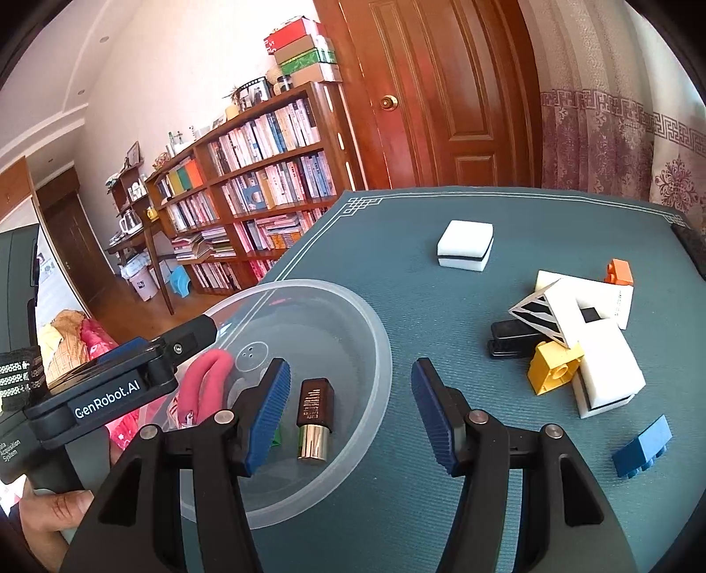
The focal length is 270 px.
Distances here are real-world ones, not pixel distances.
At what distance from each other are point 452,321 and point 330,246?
0.22 metres

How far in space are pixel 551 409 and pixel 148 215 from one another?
9.270ft

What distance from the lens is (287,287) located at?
0.26 metres

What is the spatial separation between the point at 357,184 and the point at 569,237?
99.7 centimetres

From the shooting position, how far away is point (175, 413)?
6.27 inches

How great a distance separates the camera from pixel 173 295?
218.7cm

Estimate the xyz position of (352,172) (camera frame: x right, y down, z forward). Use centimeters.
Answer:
(1.8, -52.6, 108.9)

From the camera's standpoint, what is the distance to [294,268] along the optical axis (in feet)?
1.17

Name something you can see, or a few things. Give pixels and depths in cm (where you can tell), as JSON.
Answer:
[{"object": "orange brick", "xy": [620, 271]}, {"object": "yellow brick", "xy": [554, 368], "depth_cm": 12.7}, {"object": "striped wedge", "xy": [543, 318], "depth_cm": 13.9}, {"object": "teal mat", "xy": [397, 229], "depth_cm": 36.4}, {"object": "white sponge block", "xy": [466, 245], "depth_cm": 24.2}, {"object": "blue brick", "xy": [644, 448]}]

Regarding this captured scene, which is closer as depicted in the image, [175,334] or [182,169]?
[175,334]

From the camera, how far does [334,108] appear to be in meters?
0.92

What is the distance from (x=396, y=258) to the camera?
1.010ft

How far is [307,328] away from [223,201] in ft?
4.72

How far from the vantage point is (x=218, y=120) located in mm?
1208

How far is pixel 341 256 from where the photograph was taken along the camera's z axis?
344 millimetres

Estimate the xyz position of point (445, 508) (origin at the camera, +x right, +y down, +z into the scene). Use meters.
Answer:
(0.053, 0.117, 0.106)

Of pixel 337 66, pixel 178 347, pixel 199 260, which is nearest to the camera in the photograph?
pixel 178 347

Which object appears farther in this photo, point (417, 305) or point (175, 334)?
point (417, 305)
